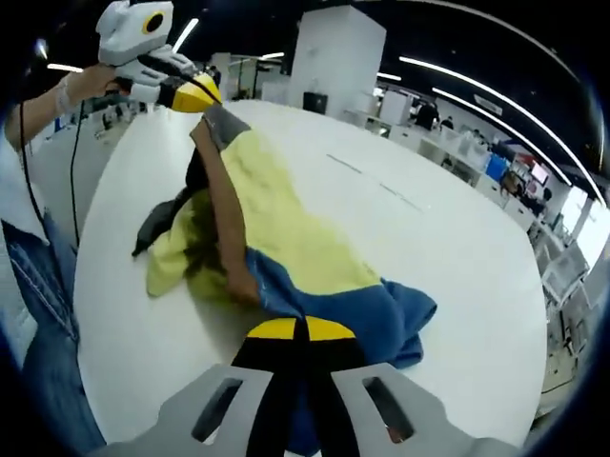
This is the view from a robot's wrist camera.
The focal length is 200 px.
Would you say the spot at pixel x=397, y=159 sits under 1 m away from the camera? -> Yes
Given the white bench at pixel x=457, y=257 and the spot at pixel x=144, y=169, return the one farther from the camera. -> The spot at pixel x=144, y=169
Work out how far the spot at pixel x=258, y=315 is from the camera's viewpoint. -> Approx. 0.161 m
